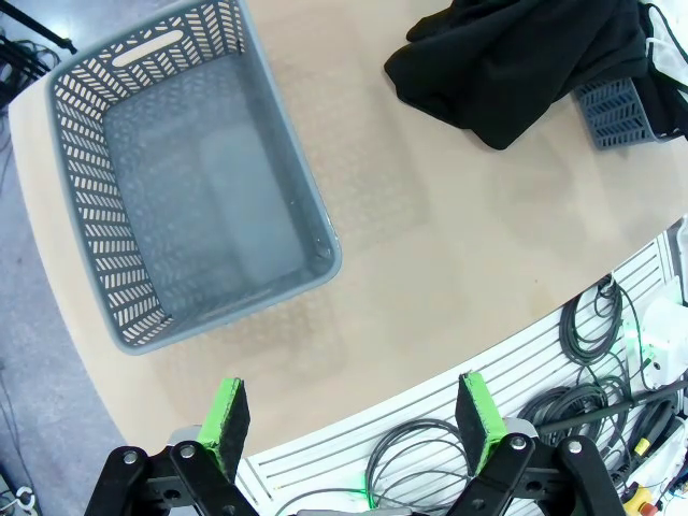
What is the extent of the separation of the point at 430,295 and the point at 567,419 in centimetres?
43.4

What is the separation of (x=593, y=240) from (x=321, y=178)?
0.405 meters

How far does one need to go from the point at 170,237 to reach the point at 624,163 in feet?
2.202

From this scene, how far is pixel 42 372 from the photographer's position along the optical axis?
3.914 ft

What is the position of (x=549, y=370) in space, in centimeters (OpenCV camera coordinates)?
(39.9, 20.9, 65.1)

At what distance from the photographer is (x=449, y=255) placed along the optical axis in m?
0.467

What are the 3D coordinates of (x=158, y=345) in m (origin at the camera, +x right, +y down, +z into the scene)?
(-0.163, 0.076, 0.317)

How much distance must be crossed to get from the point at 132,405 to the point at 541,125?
0.670m

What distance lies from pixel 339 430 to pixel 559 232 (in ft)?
1.510

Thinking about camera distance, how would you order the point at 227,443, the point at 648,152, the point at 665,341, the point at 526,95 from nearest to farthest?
the point at 227,443, the point at 526,95, the point at 648,152, the point at 665,341

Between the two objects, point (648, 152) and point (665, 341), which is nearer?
point (648, 152)

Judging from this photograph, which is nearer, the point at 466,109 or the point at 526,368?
the point at 466,109

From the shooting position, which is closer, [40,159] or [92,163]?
[92,163]

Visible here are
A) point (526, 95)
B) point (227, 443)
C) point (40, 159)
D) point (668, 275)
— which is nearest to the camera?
point (227, 443)

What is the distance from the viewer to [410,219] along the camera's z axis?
0.459 meters

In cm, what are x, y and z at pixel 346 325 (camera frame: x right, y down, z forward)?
(0.7, 7.6, 45.6)

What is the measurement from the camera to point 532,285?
482 millimetres

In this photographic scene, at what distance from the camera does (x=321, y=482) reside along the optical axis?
606 mm

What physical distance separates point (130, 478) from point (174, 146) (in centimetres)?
41.7

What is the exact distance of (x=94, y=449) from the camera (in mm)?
1229

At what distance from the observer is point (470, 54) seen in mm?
356

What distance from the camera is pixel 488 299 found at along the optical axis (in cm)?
47.5

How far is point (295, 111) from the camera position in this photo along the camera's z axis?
43.9 centimetres
